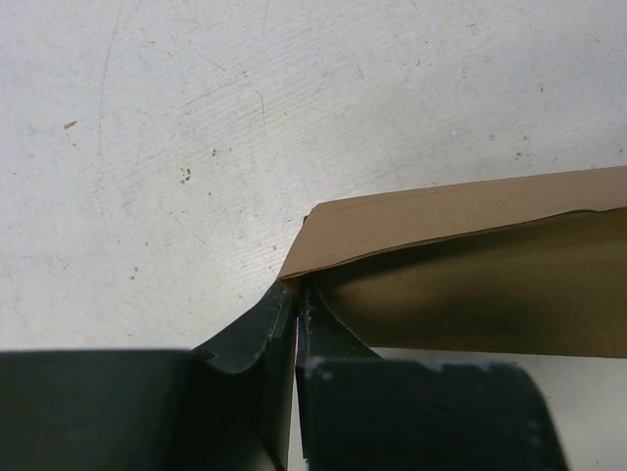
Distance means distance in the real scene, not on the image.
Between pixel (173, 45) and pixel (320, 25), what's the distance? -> 4.3 inches.
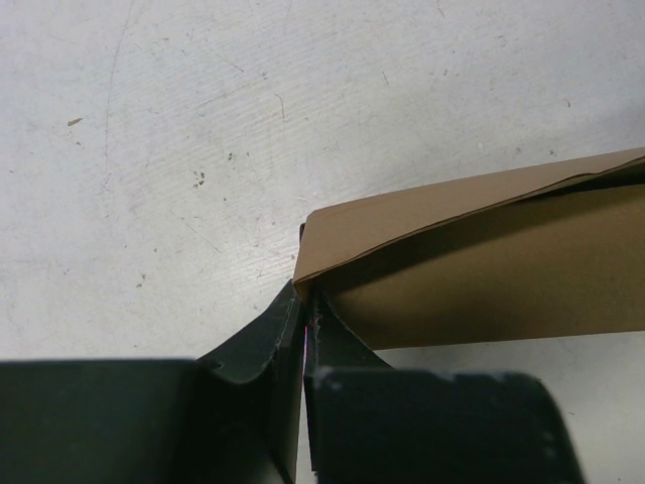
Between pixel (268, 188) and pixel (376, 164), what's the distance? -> 2.7 inches.
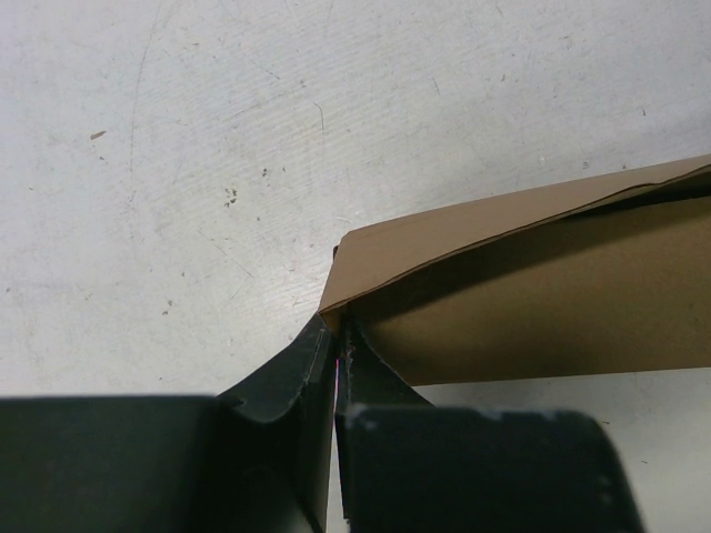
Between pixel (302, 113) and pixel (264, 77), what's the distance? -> 1.4 inches.
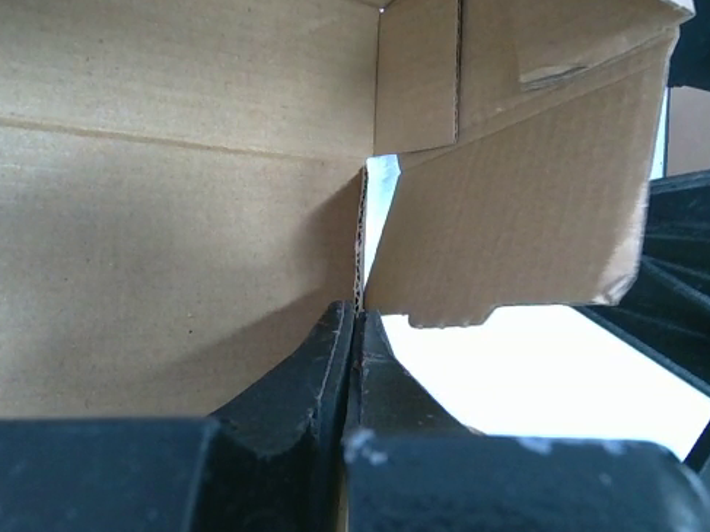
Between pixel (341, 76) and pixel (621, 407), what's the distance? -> 8.1 inches.
